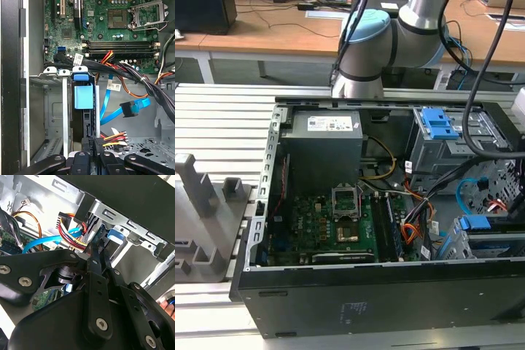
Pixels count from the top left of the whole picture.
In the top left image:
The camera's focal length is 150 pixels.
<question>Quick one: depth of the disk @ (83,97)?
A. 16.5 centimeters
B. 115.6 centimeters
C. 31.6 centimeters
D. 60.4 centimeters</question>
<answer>A</answer>
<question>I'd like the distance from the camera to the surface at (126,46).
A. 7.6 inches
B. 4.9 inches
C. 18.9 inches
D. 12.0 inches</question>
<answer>D</answer>
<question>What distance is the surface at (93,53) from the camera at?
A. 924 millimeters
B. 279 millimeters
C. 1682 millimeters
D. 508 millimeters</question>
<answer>B</answer>
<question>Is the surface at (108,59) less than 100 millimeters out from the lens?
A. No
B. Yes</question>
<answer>A</answer>
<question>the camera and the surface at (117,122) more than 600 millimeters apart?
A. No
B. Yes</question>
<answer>A</answer>
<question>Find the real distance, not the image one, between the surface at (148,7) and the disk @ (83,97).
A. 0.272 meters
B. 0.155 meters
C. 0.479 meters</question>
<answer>A</answer>
